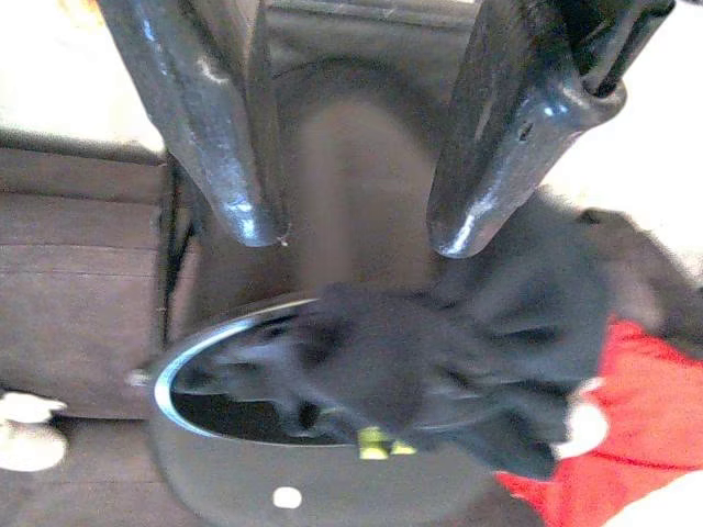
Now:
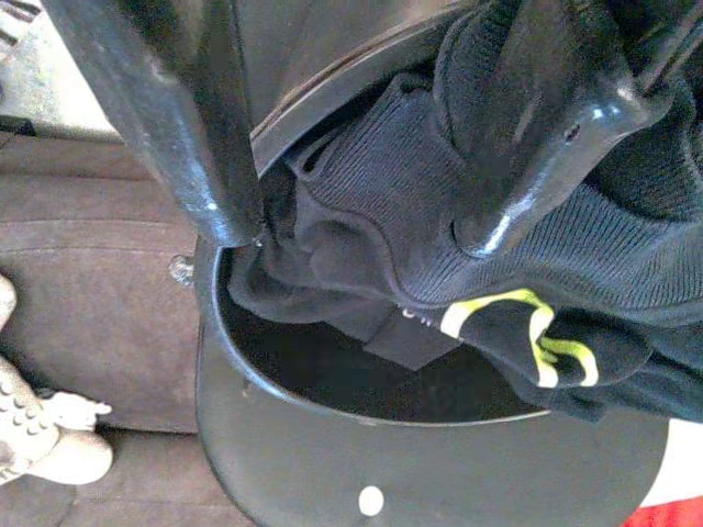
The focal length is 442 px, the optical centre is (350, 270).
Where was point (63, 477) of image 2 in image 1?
[19, 465]
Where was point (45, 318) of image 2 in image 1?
out of view
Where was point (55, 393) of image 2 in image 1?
[8, 393]
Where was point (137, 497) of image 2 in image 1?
[91, 479]
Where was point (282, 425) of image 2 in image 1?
[213, 447]
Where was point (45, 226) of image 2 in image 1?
out of view
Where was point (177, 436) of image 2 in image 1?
[127, 423]
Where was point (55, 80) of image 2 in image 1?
out of view
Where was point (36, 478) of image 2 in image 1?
out of view
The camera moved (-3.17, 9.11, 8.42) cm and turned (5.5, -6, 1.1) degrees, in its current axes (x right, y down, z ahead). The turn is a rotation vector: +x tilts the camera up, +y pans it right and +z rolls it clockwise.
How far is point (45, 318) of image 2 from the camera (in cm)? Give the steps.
Match in image 1: out of view, so can't triangulate
Estimated depth ~ 53.5 cm
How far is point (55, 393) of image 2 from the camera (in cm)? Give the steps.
Match in image 1: (8, 393)
Lens distortion: small
With the camera's turn undone = (8, 393) rotated by (-5.5, 6, -1.1) degrees = (70, 435)
Parallax in y = 435 - 393 = 42 px
Pixels from centre = 435 - 270 = 165 px
Depth = (focal length * move down - pixels from centre * move ahead) / parallax = (442 * 9.11 - 165 * 8.42) / 42 = (4026.62 - 1389.3) / 42 = 2637.32 / 42 = 62.8 cm
